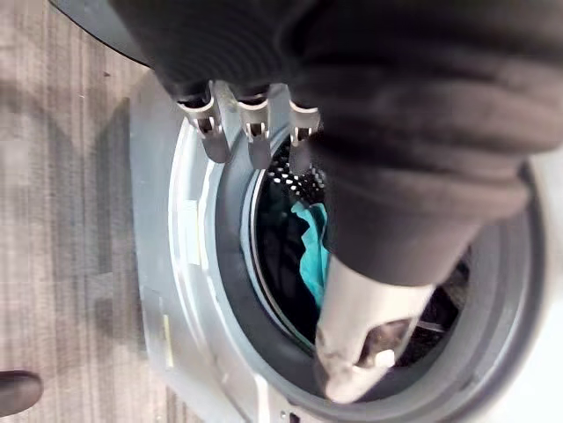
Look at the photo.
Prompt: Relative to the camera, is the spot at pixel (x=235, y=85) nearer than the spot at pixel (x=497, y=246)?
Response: Yes.

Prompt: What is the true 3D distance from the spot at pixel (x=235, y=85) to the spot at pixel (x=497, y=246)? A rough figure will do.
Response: 15 centimetres.

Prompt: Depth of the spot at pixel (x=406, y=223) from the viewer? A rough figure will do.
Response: 6 centimetres.

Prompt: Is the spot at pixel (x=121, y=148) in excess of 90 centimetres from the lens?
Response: No.

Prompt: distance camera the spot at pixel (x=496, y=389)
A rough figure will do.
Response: 14 centimetres.

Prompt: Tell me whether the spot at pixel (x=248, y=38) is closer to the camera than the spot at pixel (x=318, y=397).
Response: Yes.

